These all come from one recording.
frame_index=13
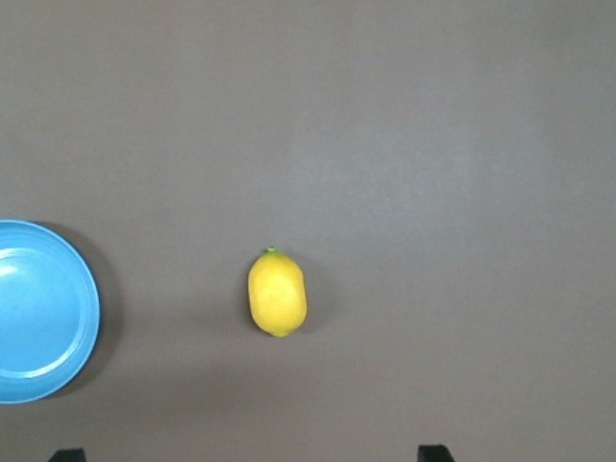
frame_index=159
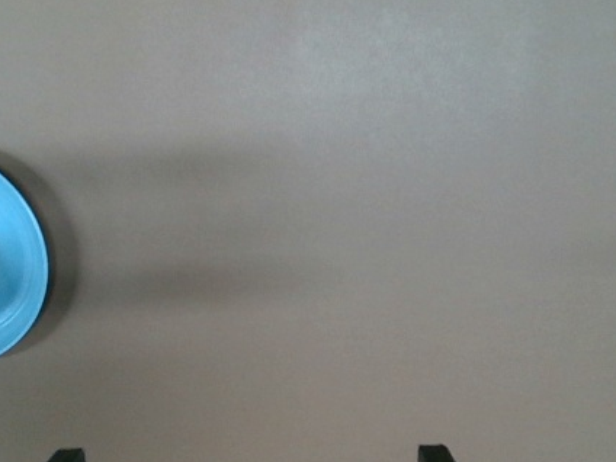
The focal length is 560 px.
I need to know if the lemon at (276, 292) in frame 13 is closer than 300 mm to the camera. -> no
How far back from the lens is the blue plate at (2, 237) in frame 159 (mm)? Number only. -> 472
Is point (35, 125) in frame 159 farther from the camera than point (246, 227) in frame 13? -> no
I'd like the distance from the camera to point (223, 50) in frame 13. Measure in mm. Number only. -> 624
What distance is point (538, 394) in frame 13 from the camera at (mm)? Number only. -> 628
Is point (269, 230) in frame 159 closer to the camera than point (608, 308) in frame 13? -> yes
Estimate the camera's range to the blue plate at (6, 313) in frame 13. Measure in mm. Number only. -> 601
